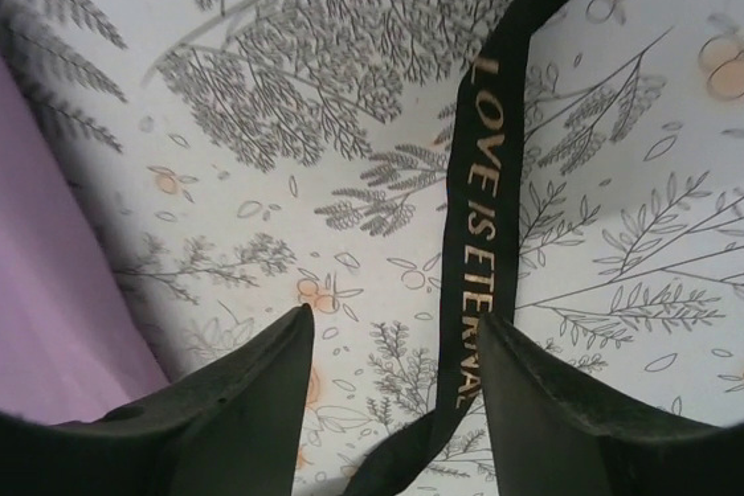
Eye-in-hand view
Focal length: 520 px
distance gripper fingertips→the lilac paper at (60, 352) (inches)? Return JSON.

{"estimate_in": 5.6}

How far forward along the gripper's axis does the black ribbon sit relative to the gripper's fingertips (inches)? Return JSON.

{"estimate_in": 1.3}

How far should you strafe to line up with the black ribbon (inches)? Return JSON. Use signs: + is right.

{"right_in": 1.0}

